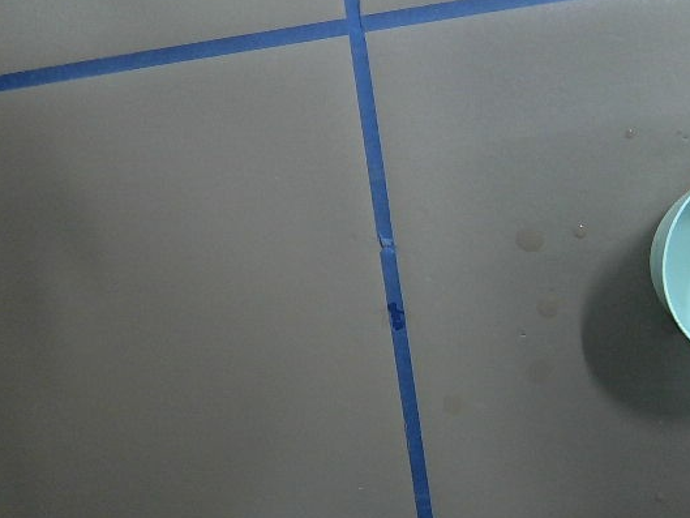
Question: Depth reading at the point at column 352, row 358 in centimetres?
Answer: About 38.1 cm.

Question: What's the distance from my viewpoint to the point at column 365, row 234 in centimetres?
Answer: About 37.6 cm.

Question: Work out how far the point at column 466, row 107 is from the camera's viewpoint. (in centimetres)
Answer: About 36.7 cm.

